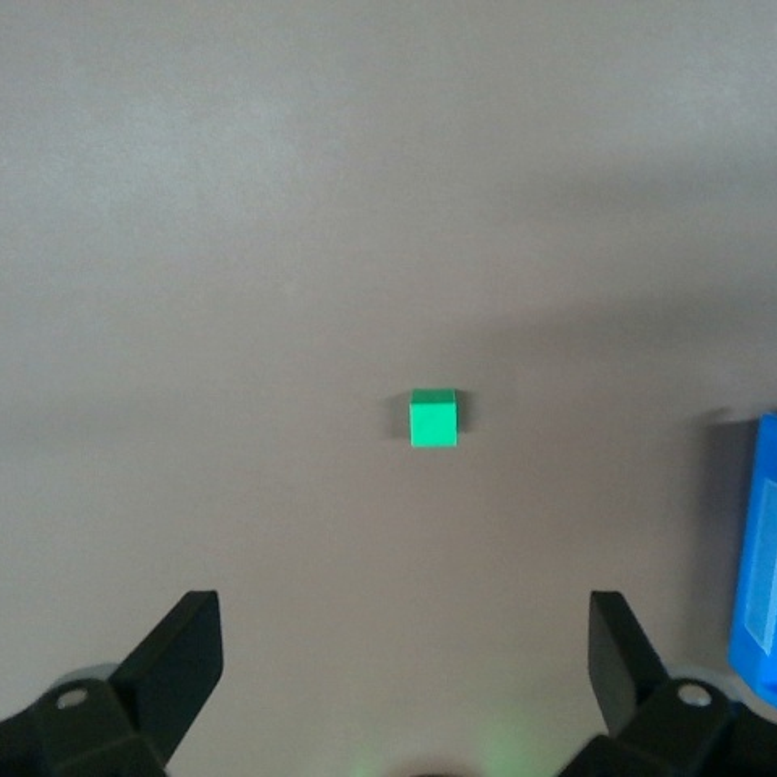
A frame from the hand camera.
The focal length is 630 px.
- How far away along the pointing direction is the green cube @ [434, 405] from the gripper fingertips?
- Approx. 31.7 cm
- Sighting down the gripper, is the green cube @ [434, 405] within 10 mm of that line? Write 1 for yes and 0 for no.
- 0
